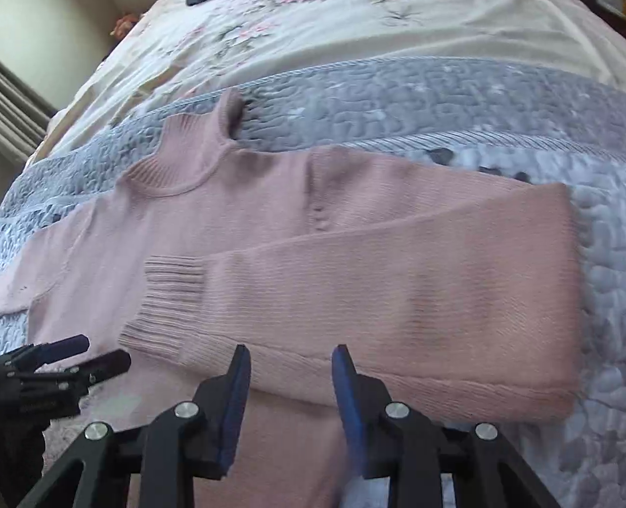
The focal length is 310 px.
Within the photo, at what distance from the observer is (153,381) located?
20.8cm

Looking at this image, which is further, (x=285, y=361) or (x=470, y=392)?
(x=285, y=361)

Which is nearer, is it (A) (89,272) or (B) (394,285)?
(B) (394,285)

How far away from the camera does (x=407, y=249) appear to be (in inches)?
7.27

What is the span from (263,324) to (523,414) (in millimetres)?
166

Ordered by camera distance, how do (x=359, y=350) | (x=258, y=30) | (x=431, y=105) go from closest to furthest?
(x=359, y=350) < (x=431, y=105) < (x=258, y=30)

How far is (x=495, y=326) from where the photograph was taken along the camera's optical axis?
5.53 inches

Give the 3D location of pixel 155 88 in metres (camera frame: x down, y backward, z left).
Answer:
(-0.344, -0.487, 0.307)

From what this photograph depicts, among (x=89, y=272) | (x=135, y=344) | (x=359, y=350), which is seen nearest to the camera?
(x=359, y=350)

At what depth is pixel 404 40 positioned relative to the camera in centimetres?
31.9

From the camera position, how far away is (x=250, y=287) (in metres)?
0.211

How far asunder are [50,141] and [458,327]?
970 millimetres

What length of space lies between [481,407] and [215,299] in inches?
7.47

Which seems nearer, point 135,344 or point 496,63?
point 135,344

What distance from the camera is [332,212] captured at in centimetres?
23.0

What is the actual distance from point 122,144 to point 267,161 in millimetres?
305

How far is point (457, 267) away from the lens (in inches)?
6.54

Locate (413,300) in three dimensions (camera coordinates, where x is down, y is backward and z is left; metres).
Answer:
(0.026, -0.167, -0.058)

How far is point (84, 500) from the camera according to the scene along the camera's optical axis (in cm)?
3.4

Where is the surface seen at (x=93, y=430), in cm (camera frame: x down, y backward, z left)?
(4.8, -5.6, 6.0)

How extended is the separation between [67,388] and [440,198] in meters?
0.277

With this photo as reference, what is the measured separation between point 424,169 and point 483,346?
0.459ft

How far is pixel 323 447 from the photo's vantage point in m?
0.142
